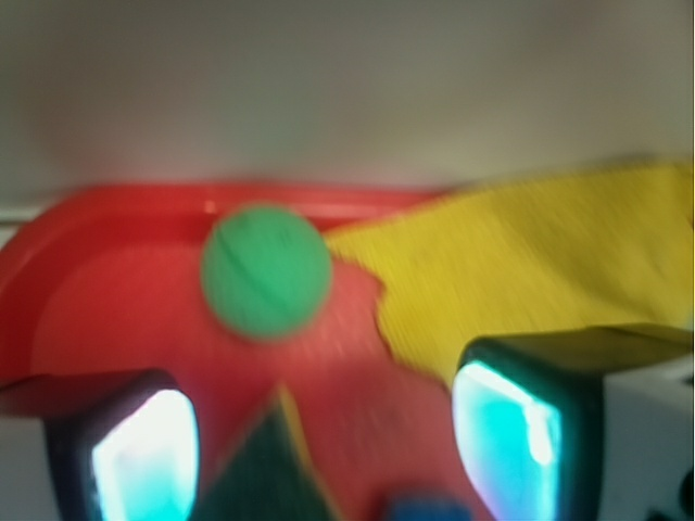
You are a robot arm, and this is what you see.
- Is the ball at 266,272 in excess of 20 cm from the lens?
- no
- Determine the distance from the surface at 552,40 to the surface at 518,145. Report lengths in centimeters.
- 3.8 cm
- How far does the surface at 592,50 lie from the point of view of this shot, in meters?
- 0.073 m
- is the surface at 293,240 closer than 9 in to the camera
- yes
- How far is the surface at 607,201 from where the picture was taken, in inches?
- 4.4 in
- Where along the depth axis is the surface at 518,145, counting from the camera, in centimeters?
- 10.6 cm
